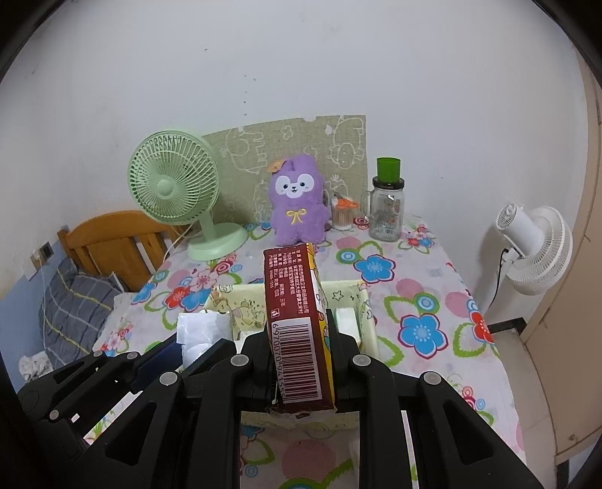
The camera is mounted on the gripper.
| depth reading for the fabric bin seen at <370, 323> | 0.218 m |
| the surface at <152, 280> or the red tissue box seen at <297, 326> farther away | the surface at <152, 280> |
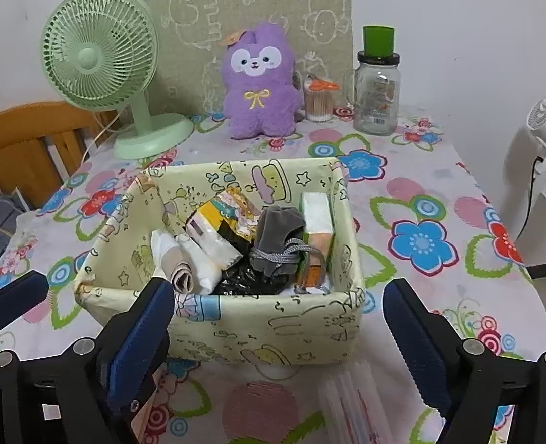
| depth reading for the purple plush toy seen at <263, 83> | 0.491 m |
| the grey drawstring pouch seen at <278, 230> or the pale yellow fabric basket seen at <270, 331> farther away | the grey drawstring pouch |
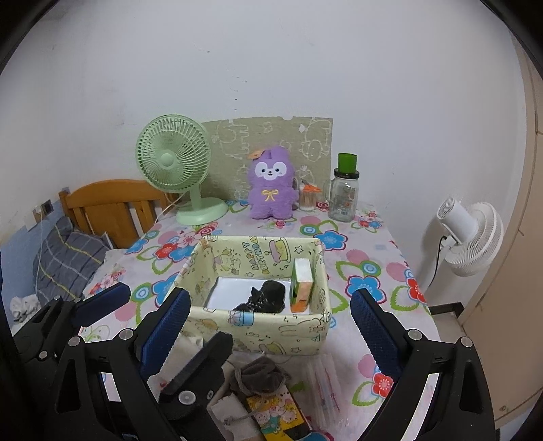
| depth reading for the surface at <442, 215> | 0.528 m |
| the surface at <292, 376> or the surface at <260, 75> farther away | the surface at <260, 75> |
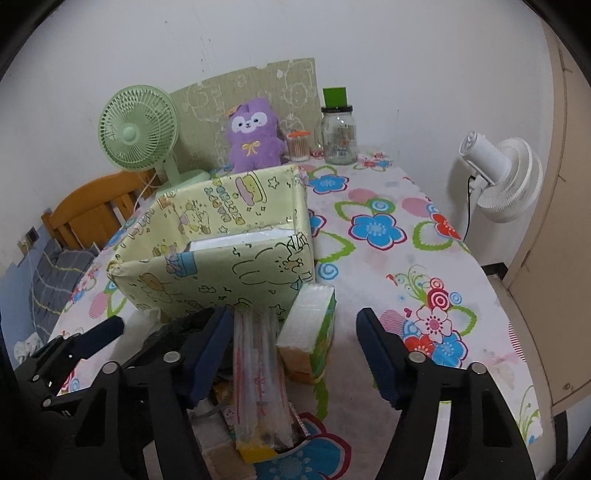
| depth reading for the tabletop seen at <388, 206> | 0.340 m |
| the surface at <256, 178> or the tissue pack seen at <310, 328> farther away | the surface at <256, 178> |
